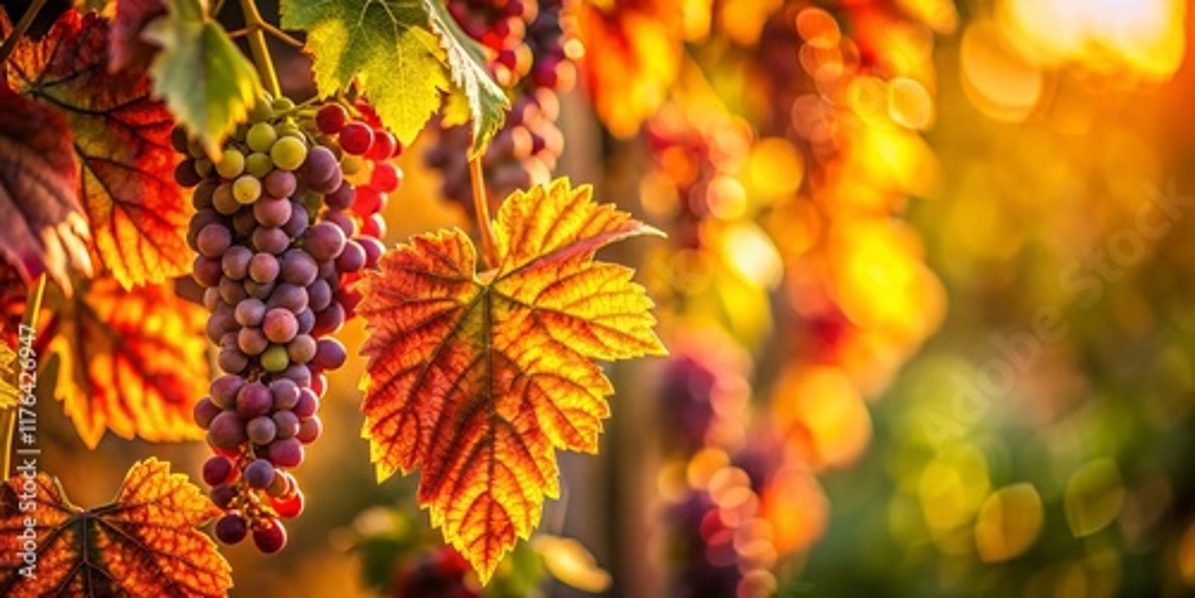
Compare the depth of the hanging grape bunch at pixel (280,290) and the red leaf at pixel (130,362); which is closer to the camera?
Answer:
the hanging grape bunch
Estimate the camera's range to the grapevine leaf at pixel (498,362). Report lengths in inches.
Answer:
approx. 34.5 inches
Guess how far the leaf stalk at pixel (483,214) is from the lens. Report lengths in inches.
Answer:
approx. 36.4 inches
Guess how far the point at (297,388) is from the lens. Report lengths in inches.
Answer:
approx. 32.9 inches
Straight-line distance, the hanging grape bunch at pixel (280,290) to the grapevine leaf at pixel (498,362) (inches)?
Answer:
approx. 3.4 inches
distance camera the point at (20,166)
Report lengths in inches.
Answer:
approx. 30.6 inches
